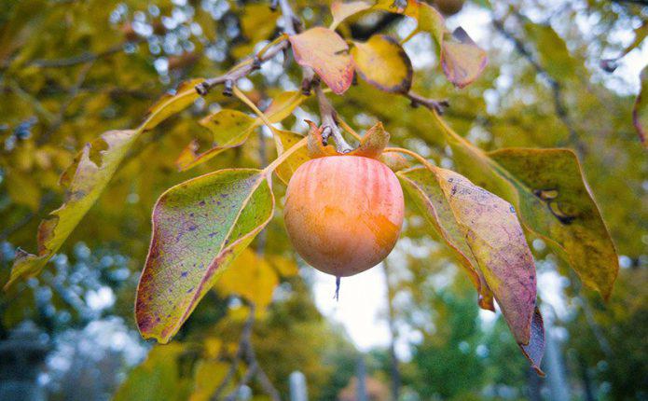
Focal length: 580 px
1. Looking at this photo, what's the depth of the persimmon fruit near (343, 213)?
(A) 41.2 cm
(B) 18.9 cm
(B)
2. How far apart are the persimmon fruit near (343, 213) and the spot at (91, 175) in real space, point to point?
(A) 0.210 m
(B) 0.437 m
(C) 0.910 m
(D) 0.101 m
(D)
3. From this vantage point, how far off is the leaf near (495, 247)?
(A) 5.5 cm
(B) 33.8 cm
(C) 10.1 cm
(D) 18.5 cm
(D)
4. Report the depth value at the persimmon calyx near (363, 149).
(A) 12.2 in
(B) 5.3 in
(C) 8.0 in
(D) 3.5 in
(C)
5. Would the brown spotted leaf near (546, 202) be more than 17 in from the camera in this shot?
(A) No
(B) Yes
(A)
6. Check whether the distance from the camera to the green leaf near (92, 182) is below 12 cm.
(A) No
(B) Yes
(A)
